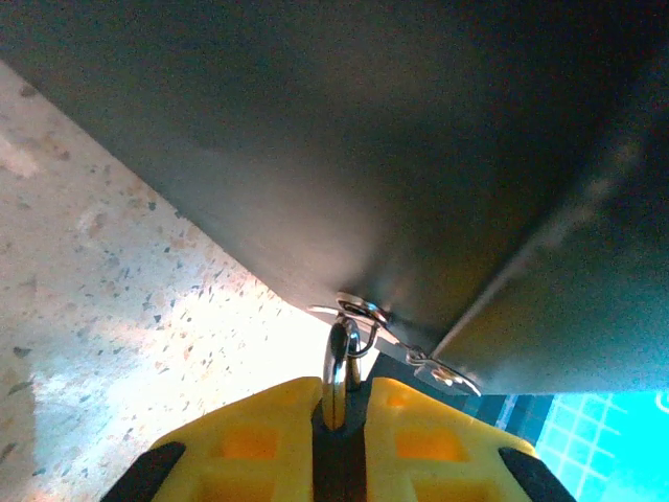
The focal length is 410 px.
Operator: The spot at pixel <289, 354> is how far from the camera?
Robot: ~20.7 cm
Operator: how far the spot at pixel <349, 303> from the spot at pixel <467, 403>
Robot: ~71.5 cm
Operator: Can you tell how far the spot at pixel <467, 403> is from the camera?
Robot: ~71.3 cm
Operator: Please tell me the depth of the spot at pixel <132, 397> as seen from the camera.
Robot: ~9.9 cm
Operator: What's the camera depth reading for the spot at pixel <111, 233>?
Robot: ~7.3 cm
